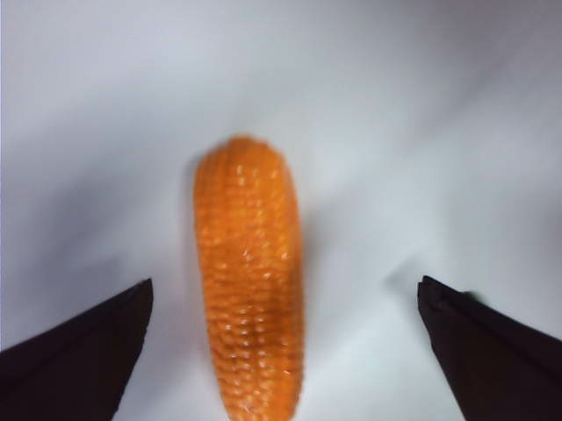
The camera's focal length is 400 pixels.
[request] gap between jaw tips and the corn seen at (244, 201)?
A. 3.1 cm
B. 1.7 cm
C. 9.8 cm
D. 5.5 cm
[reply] D
